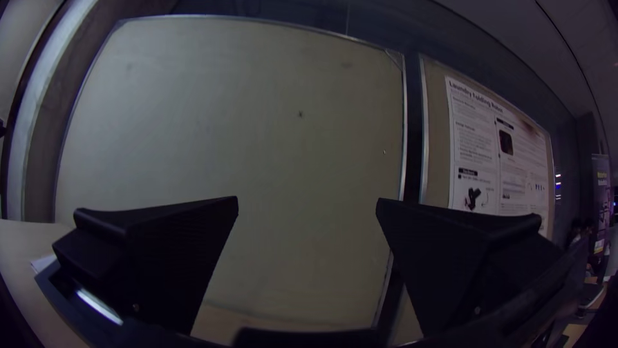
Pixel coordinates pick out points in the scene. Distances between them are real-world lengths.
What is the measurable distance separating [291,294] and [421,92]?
2.827ft

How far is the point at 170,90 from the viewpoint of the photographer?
69.5 cm

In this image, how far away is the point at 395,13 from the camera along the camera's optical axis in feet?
5.093

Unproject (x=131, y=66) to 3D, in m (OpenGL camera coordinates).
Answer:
(-0.778, 0.355, -0.697)

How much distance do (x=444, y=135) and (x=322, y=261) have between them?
635 millimetres

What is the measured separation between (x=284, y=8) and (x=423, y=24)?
1.241 metres

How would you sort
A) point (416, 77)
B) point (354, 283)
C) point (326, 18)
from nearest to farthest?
point (354, 283) < point (416, 77) < point (326, 18)

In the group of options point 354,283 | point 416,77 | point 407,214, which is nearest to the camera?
point 407,214

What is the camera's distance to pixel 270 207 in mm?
636

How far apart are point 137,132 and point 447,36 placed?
239.8 cm

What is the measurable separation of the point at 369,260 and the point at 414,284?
65.1 cm

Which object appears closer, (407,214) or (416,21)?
(407,214)

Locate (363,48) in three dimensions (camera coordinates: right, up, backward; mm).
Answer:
(230, 409, -837)

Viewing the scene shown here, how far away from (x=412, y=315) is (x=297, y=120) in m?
0.822

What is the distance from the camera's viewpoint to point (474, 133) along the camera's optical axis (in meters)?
0.761

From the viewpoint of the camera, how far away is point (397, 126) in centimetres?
75.5

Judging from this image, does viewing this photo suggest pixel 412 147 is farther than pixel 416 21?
No

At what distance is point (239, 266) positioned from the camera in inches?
22.61

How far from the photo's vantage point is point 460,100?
79.3 cm

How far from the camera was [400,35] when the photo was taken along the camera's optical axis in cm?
146.4

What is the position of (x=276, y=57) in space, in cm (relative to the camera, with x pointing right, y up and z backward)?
(-11.8, 33.5, -77.7)

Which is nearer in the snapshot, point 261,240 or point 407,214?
point 407,214

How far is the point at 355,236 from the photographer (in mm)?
638
